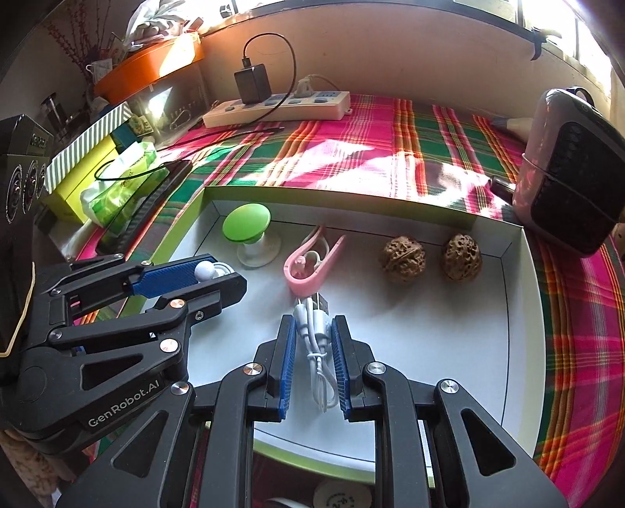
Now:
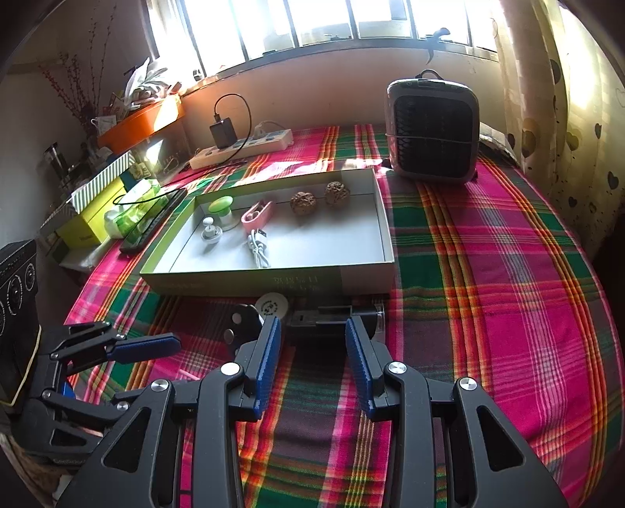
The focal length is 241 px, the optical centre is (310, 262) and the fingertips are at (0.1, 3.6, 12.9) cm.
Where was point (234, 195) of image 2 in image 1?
[270, 201]
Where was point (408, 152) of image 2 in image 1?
[546, 197]
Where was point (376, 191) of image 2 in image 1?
[522, 265]
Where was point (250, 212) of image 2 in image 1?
[302, 254]
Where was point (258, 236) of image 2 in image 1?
[320, 318]
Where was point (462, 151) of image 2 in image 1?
[601, 224]
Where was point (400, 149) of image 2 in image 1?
[541, 191]
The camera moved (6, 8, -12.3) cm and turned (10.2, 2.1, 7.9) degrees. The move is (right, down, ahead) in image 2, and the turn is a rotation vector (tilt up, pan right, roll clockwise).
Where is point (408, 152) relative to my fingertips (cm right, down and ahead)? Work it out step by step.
In image 1: (546, 197)
Lens distortion: too large to triangulate
Depth ≈ 25.1 cm
Right of the camera ≈ 11.7 cm
Down from the camera ≈ -13.2 cm
From the fingertips = (right, down, depth) - fingertips = (11.7, -13.2, 25.1) - (0.1, 3.6, 12.9) = (11.6, -16.8, 12.2) cm
Would the fingertips close on that exact spot? no
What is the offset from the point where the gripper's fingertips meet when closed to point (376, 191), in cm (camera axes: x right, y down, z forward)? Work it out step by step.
In image 1: (522, 265)
Lens distortion: too large to triangulate
Depth ≈ 24.6 cm
Right of the camera ≈ 7.1 cm
Down from the camera ≈ -7.7 cm
From the fingertips = (right, down, depth) - fingertips = (7.1, -7.7, 24.6) - (0.1, 3.6, 12.9) = (7.0, -11.3, 11.7) cm
Would the fingertips close on that exact spot? no
